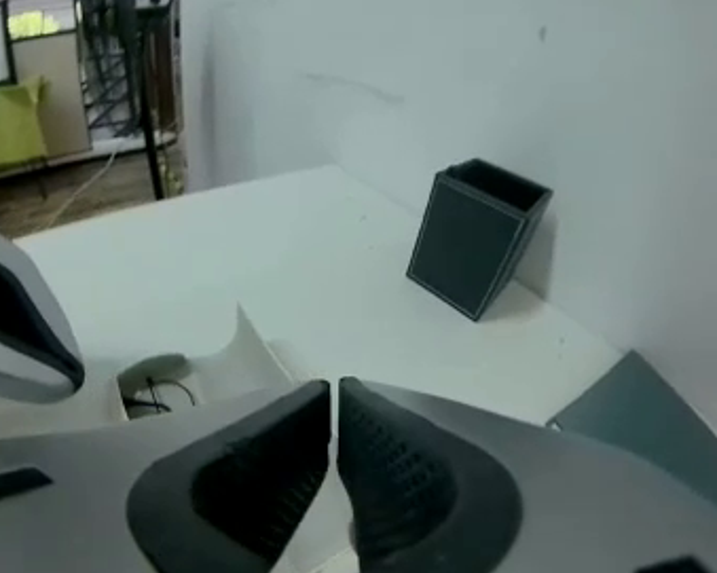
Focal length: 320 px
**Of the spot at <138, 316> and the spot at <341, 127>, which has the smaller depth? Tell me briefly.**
That's the spot at <138, 316>.

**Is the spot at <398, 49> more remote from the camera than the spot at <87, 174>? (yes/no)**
No.

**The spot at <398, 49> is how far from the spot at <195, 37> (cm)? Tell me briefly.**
Close to 110.7 centimetres.

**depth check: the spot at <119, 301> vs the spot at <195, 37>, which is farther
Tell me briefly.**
The spot at <195, 37> lies farther out.

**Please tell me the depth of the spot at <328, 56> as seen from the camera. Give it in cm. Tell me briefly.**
Looks like 44.7 centimetres.

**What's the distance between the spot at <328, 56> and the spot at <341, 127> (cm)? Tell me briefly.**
~12.9 centimetres

